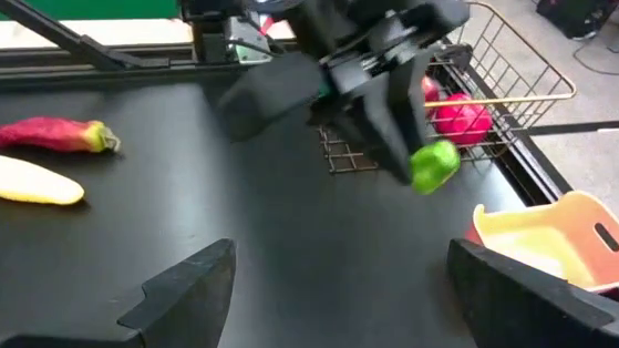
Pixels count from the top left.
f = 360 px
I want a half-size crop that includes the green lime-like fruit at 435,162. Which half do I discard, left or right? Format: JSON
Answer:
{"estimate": "left"}
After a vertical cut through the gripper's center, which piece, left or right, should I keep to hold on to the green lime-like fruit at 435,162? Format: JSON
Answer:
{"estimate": "right"}
